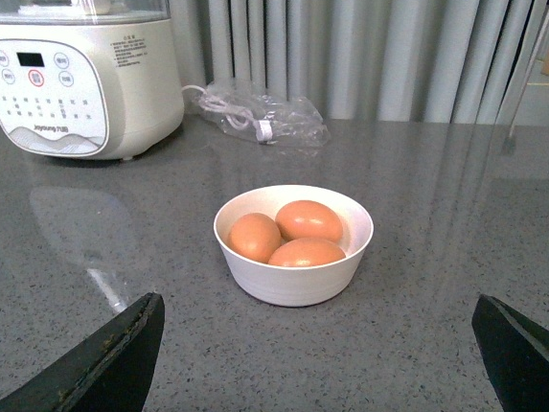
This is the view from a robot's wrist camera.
**How far does the point at (85, 262) lie from the point of view of this shot?**
about 32.1 cm

**Where along the depth axis is the point at (430, 363), counting from the camera?**
about 22.6 cm

**which is deeper the point at (383, 333) or the point at (215, 203)**
the point at (215, 203)

**what depth is the point at (480, 337) at**
about 9.6 cm

**From where this photo was taken, how far away is the point at (16, 235)?**
about 35.9 cm

**What depth does the camera see the point at (186, 269) at?**
about 31.0 cm

